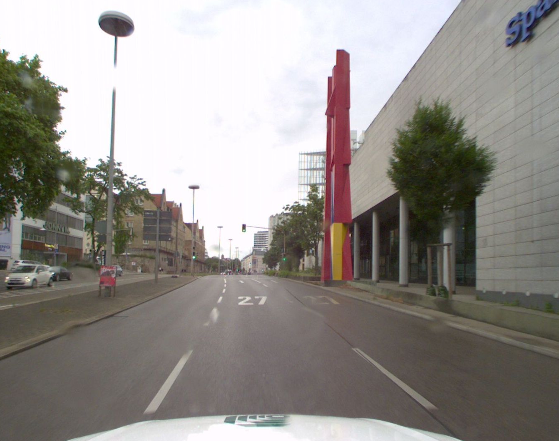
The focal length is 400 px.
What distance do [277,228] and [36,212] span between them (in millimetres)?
31160

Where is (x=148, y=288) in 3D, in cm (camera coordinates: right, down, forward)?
(-739, 380, 2195)

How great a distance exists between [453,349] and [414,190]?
28.1 ft

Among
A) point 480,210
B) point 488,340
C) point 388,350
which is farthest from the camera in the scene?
point 480,210

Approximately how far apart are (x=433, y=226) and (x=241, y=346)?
994cm

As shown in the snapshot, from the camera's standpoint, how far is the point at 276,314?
1187cm

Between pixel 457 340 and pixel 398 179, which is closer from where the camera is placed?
pixel 457 340

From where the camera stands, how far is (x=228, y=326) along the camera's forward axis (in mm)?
9684

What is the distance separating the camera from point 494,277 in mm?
18600

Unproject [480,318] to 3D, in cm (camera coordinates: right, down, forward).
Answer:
(497, 244, 1024)

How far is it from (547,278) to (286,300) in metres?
9.60

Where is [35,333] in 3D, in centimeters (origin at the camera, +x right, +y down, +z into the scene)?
(-512, 234, 792)

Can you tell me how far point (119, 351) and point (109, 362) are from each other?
2.39ft

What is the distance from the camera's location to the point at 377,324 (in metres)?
10.2

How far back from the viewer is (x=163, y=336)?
834 cm

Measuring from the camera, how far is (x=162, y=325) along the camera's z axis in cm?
992

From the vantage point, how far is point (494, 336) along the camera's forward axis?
27.2 feet

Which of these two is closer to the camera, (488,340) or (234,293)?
(488,340)

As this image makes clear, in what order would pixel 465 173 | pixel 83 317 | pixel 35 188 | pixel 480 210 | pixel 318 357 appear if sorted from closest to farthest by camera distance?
pixel 318 357, pixel 83 317, pixel 465 173, pixel 480 210, pixel 35 188

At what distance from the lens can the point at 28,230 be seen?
54.6 metres

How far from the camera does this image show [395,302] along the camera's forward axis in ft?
49.0

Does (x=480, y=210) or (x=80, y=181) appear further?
(x=80, y=181)

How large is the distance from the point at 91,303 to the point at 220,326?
652 centimetres
